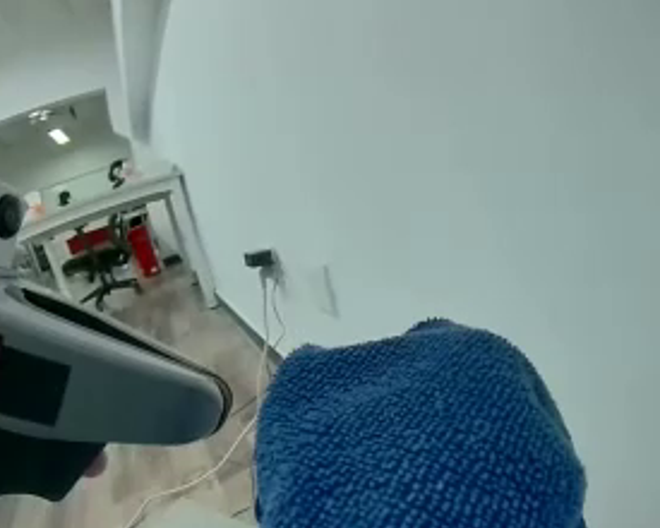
| distance from camera to point (274, 303) | 0.912 meters. |
| farther from camera (point (406, 94) vs point (404, 231)) | Point (404, 231). |
| camera depth of point (207, 418) | 0.113 meters. |
